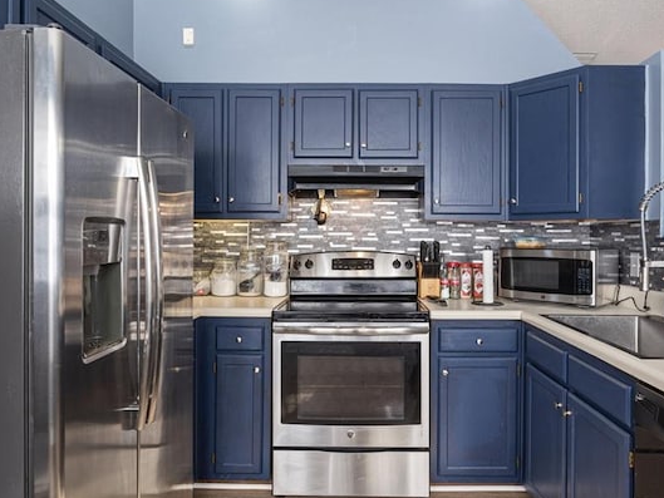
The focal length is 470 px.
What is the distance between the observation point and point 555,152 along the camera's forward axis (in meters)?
2.41

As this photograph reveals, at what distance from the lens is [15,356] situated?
3.68 ft

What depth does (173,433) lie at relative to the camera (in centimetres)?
177

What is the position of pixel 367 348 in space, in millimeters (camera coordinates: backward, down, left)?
(-2254, 478, -172)

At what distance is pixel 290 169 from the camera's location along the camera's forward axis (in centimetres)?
269

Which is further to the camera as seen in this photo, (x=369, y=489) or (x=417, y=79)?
(x=417, y=79)

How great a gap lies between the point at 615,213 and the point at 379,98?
140cm

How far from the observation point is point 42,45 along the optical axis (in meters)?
1.11

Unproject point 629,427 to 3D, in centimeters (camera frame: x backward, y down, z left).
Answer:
(-135, 53, -89)

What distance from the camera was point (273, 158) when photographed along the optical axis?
2.71 meters

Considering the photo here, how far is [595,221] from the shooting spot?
261cm

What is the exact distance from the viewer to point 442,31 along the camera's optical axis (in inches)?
115

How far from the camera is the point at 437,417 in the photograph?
229 cm

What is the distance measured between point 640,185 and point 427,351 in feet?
4.45

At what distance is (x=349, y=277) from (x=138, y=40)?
6.69 ft

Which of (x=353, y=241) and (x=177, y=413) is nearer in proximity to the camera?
(x=177, y=413)

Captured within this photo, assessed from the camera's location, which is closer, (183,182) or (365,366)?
(183,182)

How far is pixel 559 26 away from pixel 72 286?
119 inches

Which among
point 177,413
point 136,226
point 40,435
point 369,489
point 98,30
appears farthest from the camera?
point 98,30

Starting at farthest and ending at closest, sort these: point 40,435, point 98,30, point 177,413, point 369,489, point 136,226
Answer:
1. point 98,30
2. point 369,489
3. point 177,413
4. point 136,226
5. point 40,435

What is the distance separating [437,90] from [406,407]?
174 centimetres

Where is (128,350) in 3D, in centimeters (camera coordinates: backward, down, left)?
(-141, 30, 60)

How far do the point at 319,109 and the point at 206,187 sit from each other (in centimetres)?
78
